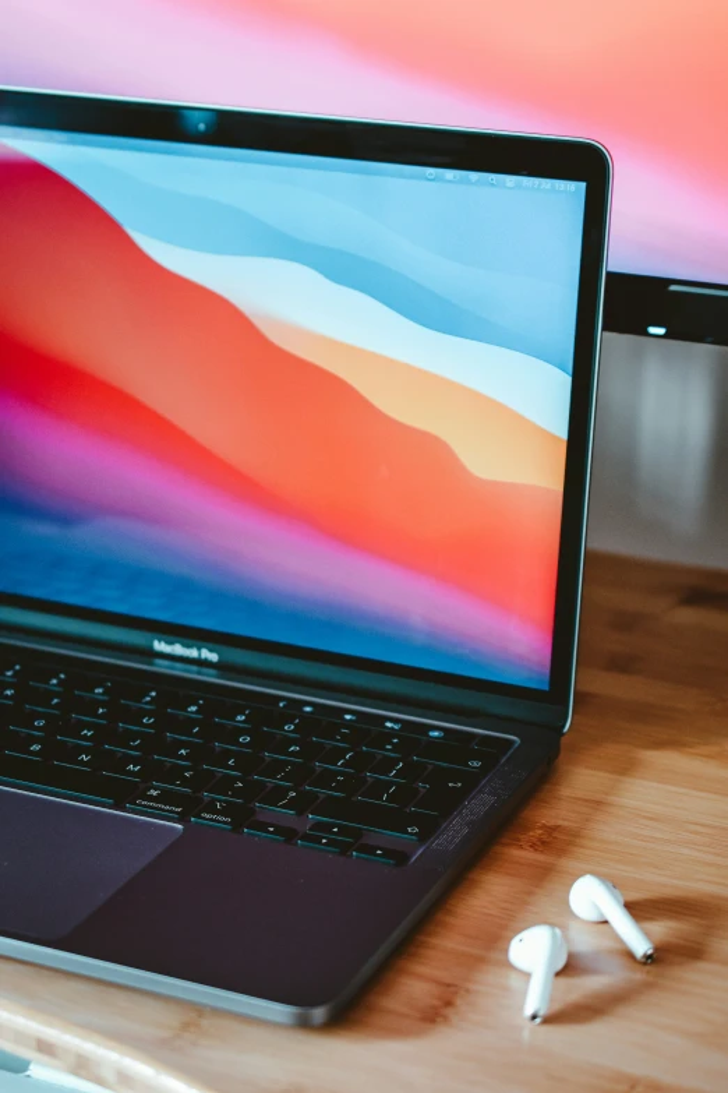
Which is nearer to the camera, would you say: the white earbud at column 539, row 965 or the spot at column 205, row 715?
white earbud at column 539, row 965
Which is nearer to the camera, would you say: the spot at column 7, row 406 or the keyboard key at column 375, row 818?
keyboard key at column 375, row 818
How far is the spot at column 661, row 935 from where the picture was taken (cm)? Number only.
69.0
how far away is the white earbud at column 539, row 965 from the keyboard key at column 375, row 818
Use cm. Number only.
10.6
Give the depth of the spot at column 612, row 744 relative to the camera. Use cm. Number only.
83.7
